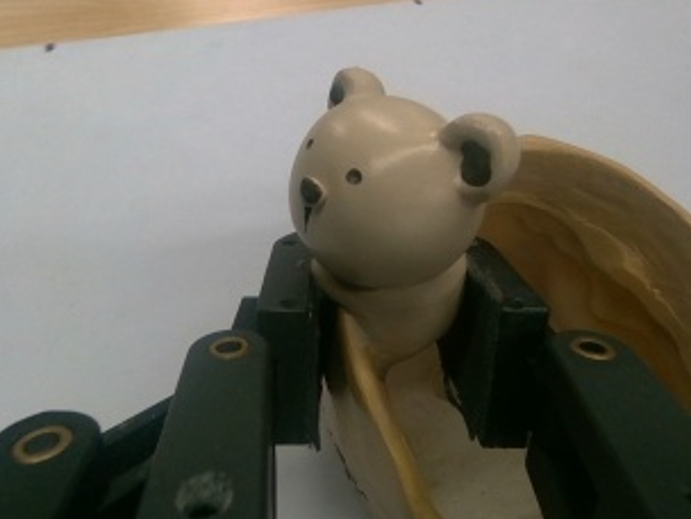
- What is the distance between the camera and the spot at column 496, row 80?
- Around 26.0 cm
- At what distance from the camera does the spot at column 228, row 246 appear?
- Around 18.1 cm
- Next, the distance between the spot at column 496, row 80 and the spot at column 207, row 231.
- Around 17.1 cm
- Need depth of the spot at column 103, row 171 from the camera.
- Around 19.6 cm
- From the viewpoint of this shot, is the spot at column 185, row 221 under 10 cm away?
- No
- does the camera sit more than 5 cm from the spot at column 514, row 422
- Yes
